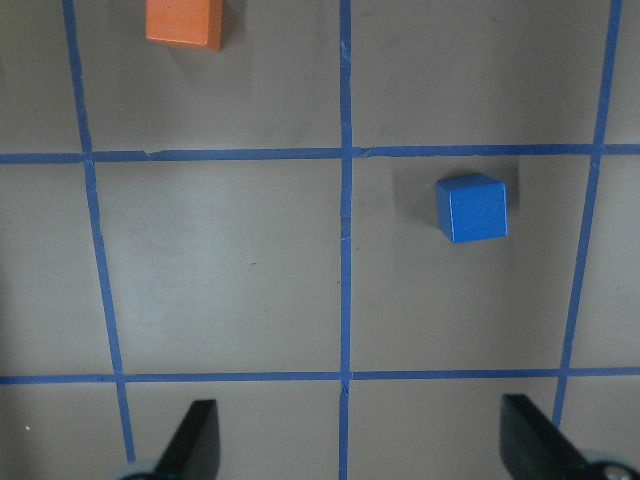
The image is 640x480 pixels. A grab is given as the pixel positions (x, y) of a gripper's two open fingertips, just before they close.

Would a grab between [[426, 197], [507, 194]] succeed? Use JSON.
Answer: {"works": true}

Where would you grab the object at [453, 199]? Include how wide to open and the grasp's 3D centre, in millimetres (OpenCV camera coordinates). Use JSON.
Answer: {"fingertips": [[444, 171], [487, 243]], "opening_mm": 82, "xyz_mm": [134, -30, 432]}

